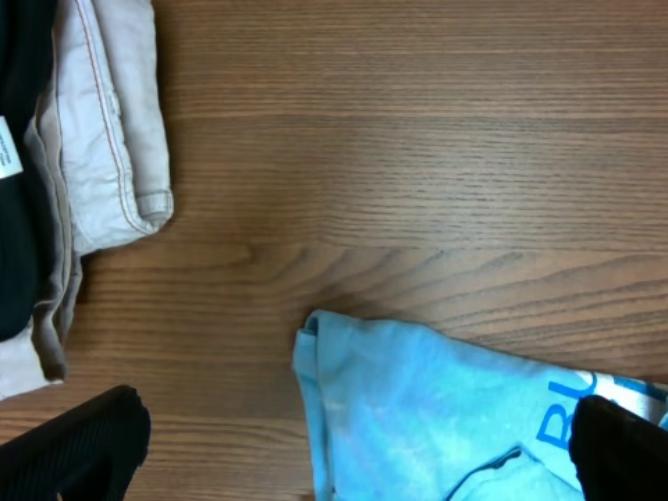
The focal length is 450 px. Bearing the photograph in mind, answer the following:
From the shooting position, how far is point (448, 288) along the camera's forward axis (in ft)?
1.005

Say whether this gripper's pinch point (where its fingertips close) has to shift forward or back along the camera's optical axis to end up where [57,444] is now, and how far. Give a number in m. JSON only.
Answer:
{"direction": "back", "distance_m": 0.024}

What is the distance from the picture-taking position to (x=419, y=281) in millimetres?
308

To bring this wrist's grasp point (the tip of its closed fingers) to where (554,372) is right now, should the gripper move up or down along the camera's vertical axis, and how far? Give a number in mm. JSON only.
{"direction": "down", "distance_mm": 46}

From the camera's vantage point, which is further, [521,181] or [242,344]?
[242,344]

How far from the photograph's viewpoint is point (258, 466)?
0.324 m

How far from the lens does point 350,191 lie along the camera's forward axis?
12.13 inches

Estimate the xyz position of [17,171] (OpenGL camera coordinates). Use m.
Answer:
(-0.146, 0.036, -0.215)

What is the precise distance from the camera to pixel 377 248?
0.309 m

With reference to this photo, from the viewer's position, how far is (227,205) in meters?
0.315

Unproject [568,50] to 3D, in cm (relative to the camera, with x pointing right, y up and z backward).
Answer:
(15.7, 13.3, -29.1)

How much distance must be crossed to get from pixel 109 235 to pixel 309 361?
14.5 cm

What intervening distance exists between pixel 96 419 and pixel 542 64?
0.318 m

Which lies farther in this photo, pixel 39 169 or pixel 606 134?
pixel 606 134

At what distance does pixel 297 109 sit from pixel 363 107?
45 mm

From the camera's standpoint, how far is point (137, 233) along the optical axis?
26.4 centimetres

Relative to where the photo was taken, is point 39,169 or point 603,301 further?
point 603,301

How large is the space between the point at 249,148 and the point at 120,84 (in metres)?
0.086

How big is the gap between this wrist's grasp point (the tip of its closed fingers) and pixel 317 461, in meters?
0.249

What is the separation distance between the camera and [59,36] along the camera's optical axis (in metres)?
0.239

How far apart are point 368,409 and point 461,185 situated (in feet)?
0.525

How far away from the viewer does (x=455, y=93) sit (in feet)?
0.981

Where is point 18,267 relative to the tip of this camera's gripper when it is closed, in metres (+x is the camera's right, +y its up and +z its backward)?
(-0.157, 0.025, -0.132)

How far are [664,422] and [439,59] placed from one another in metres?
0.280

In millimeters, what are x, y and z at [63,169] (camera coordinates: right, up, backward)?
(-147, 44, -253)
